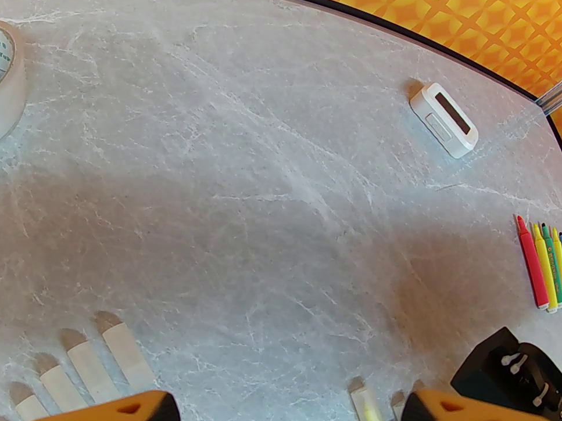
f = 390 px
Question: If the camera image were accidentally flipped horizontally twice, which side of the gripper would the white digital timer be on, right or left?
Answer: right

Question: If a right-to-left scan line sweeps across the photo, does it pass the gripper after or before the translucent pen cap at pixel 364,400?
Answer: after

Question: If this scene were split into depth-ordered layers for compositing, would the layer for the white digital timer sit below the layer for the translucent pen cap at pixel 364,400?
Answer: yes

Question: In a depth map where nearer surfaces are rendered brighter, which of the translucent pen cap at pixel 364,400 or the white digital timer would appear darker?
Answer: the white digital timer

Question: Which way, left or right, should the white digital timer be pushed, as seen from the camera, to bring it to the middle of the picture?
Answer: left

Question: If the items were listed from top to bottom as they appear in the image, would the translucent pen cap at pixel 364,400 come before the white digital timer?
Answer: no

